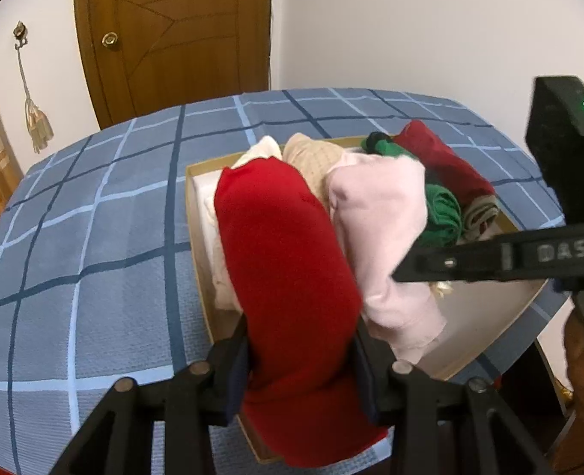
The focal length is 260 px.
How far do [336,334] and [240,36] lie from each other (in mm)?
1325

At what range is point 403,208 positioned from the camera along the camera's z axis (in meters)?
0.138

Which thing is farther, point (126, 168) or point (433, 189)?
point (126, 168)

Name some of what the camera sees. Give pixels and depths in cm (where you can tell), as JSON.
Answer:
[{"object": "rolled red underwear", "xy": [287, 259]}, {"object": "wooden door", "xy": [171, 37]}, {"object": "drawer", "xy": [192, 225], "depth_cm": 21.2}, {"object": "blue checked cover", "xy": [73, 259], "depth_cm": 20.6}, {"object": "pink underwear", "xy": [376, 216], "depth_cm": 14.2}]

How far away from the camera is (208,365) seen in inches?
3.04

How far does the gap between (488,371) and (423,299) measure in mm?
101

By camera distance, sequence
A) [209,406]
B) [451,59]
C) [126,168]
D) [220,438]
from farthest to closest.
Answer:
[451,59] → [126,168] → [220,438] → [209,406]

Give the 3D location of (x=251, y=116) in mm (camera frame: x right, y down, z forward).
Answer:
(-71, -212, 423)

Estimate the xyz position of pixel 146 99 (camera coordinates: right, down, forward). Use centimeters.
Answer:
(-65.3, -63.0, 93.3)

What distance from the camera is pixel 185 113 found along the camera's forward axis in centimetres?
43.8

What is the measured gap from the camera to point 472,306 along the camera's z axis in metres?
0.186

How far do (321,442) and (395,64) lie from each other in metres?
0.966

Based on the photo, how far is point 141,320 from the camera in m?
0.173

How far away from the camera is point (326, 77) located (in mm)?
976

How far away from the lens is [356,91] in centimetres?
54.0

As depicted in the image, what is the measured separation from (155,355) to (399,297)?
168mm

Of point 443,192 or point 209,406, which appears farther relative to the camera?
point 443,192

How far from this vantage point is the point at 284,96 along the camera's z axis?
1.629 feet
